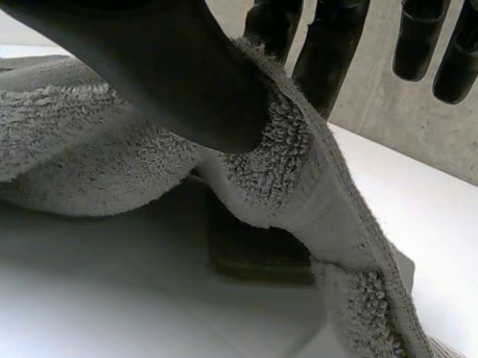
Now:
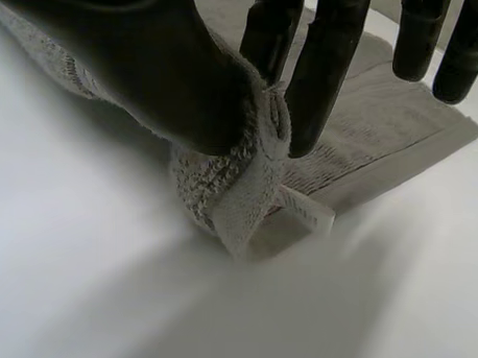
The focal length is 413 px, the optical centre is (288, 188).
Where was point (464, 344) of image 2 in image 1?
out of view
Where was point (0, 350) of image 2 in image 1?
out of view
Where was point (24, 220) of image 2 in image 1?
out of view
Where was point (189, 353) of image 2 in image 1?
out of view
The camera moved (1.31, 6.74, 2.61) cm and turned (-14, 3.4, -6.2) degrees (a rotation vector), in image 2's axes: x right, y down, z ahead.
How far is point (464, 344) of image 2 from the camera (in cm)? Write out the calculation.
In image 1: out of view, so can't triangulate
Depth ≈ 25.5 cm
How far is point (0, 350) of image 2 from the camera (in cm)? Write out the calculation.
In image 1: out of view, so can't triangulate
Depth ≈ 17.7 cm
